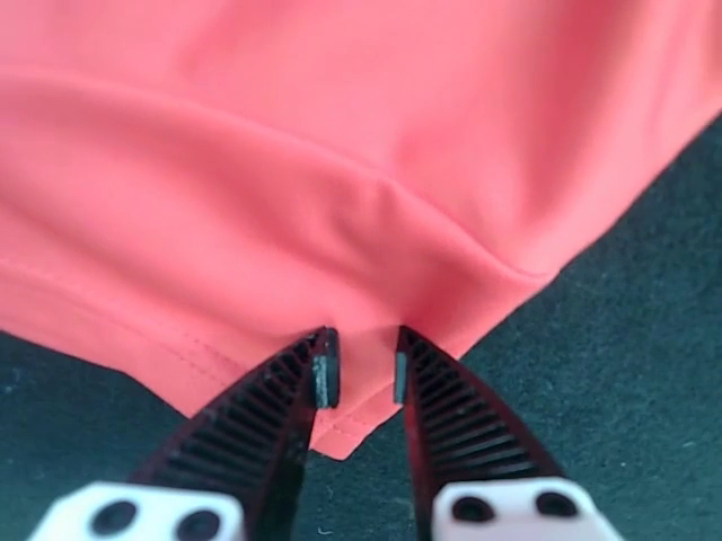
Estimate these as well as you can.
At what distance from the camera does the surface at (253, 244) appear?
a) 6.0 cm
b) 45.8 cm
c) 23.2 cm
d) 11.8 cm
d) 11.8 cm
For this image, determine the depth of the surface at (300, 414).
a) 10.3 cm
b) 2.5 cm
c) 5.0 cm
a) 10.3 cm
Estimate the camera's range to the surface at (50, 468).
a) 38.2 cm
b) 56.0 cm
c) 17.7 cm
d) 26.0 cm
c) 17.7 cm
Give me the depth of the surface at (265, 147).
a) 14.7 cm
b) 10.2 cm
b) 10.2 cm
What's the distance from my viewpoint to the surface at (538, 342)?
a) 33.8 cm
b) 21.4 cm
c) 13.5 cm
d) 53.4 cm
c) 13.5 cm
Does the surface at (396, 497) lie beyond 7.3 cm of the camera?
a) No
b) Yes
b) Yes
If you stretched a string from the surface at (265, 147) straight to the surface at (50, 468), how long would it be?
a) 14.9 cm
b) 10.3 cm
a) 14.9 cm
